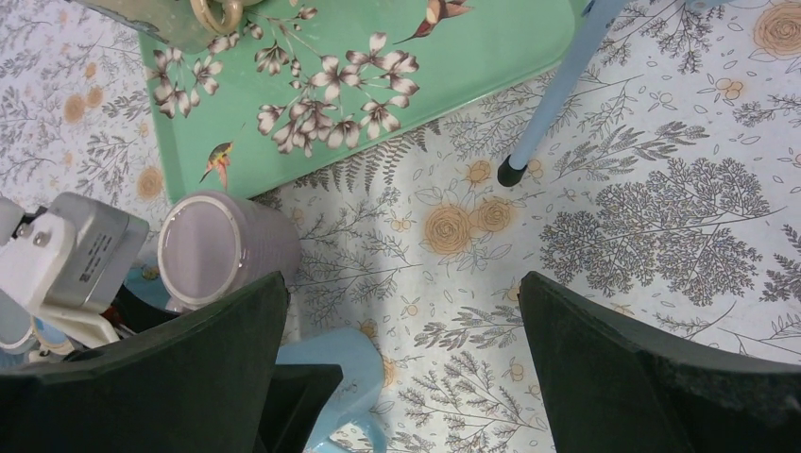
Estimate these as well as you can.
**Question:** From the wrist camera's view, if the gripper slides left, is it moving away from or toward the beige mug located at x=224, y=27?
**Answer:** Toward.

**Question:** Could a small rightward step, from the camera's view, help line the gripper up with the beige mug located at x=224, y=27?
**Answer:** No.

